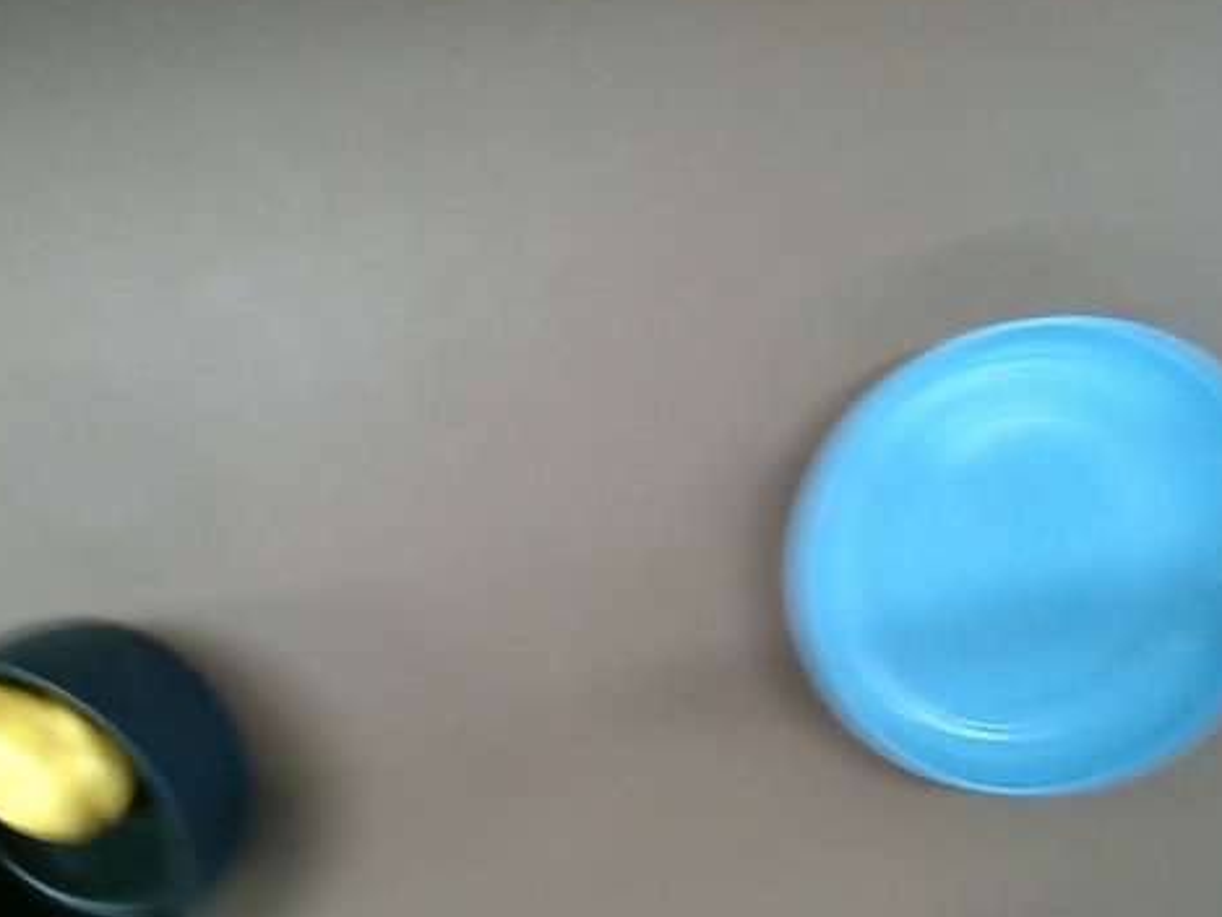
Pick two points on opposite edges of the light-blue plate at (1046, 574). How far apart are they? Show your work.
True span ≈ 20.1 cm
Edge pixels: (1046, 319), (1046, 793)
Apparent span = 793 − 319 = 474 px
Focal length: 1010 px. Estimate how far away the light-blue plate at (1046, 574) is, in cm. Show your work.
Depth = focal length × true span / apparent span = 1010 × 20.1 / 474 = 42.8 cm
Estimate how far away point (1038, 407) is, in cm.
41.8
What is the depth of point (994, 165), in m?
0.404
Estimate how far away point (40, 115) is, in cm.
42.7
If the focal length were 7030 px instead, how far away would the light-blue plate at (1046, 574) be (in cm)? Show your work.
Depth = focal length × true span / apparent span = 7030 × 20.1 / 474 = 298.1 cm
